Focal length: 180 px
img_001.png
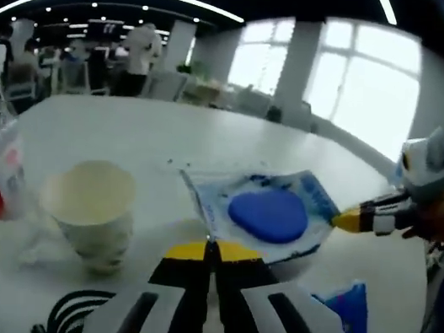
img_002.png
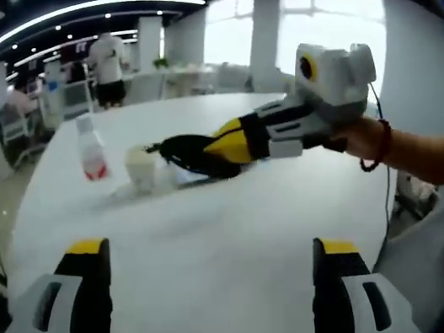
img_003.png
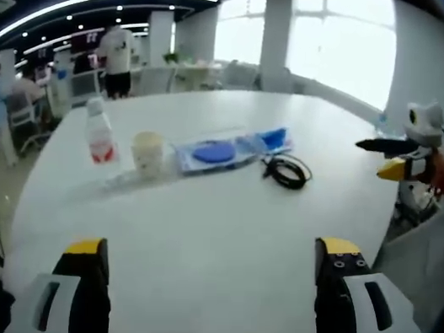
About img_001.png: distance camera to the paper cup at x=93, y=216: 0.08 meters
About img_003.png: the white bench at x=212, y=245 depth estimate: 0.24 meters
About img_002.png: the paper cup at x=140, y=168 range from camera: 0.29 meters
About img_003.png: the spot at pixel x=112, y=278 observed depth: 0.17 meters
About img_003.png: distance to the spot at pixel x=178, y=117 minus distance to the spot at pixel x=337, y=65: -1.12 meters
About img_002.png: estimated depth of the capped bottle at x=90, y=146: 0.23 meters
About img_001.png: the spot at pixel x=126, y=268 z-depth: 0.12 meters
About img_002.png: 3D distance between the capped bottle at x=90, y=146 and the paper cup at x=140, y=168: 0.10 meters
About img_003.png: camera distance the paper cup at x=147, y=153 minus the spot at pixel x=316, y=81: -1.82 meters
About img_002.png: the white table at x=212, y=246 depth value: 0.25 meters
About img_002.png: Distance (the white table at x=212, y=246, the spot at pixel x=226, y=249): 0.02 meters
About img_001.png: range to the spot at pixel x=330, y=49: 1.90 meters
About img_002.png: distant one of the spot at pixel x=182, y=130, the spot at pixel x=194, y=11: the spot at pixel x=194, y=11
